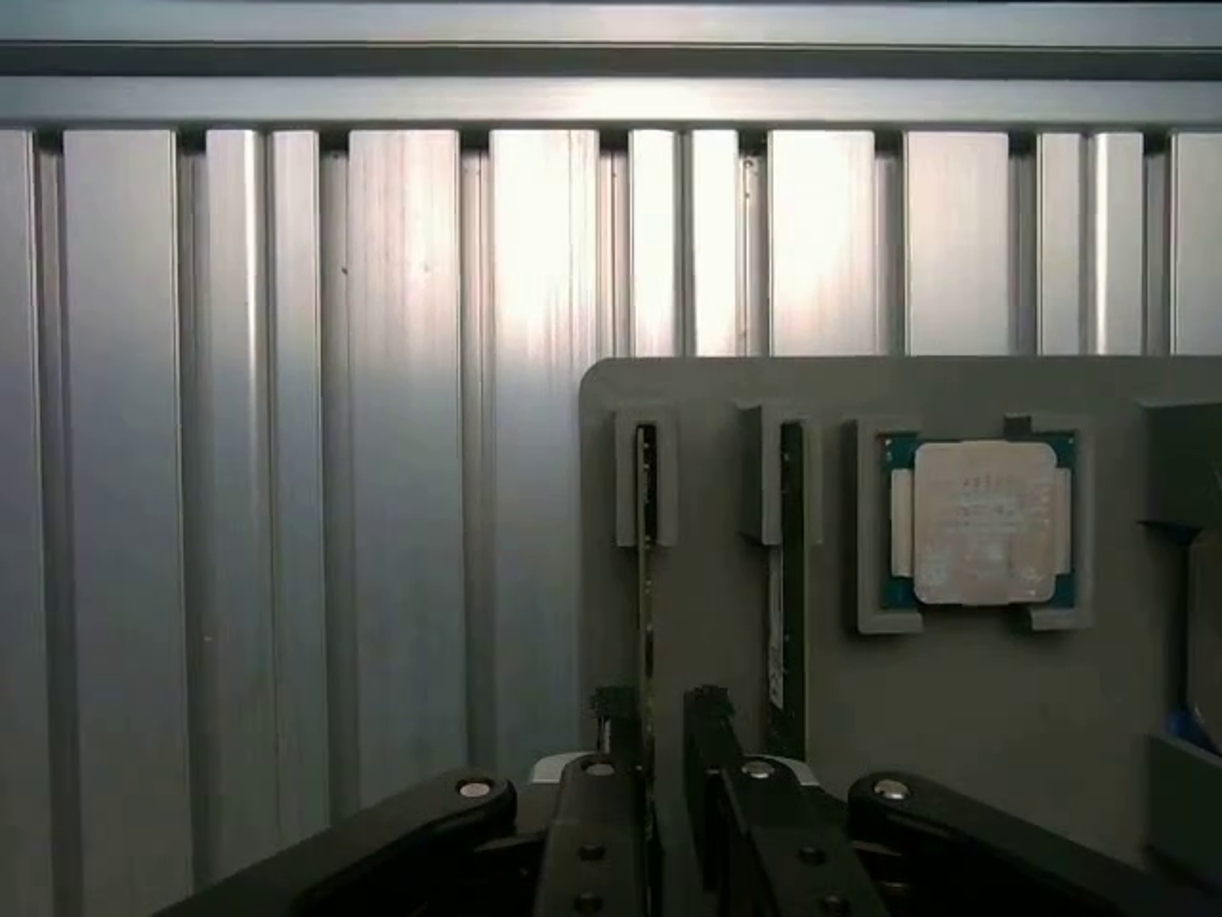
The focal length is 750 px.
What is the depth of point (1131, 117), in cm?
21.8
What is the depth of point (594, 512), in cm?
21.0
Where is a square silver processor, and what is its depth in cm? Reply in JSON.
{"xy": [990, 507], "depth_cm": 19.6}
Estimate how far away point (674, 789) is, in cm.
20.6
